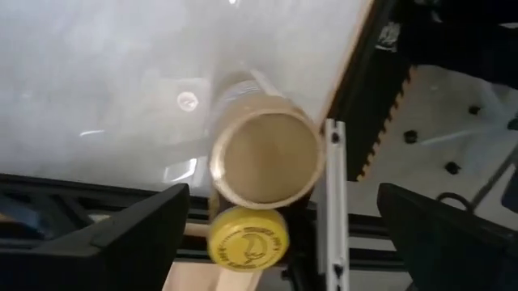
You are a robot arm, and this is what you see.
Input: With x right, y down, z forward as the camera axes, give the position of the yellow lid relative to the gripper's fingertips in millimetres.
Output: [-17, 33, 43]
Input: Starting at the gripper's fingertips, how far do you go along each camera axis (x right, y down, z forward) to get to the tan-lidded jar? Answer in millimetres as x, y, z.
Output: [-9, -14, 20]
